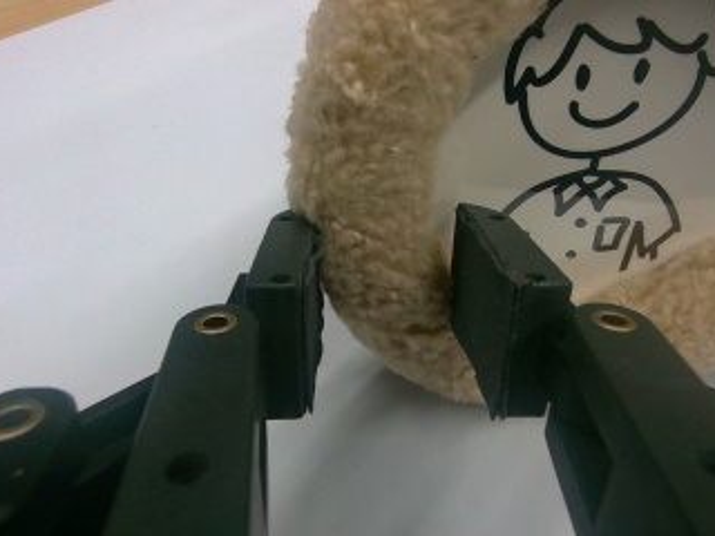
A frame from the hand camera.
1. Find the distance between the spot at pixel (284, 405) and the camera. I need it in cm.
About 8.1 centimetres.
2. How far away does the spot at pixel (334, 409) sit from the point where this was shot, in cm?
About 12.8 centimetres.
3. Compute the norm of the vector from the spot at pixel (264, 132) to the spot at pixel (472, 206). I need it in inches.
About 4.7 inches.
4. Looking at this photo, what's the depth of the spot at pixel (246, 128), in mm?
About 196 millimetres.
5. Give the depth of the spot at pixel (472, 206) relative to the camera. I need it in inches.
About 4.0 inches.
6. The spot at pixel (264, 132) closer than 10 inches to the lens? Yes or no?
Yes.
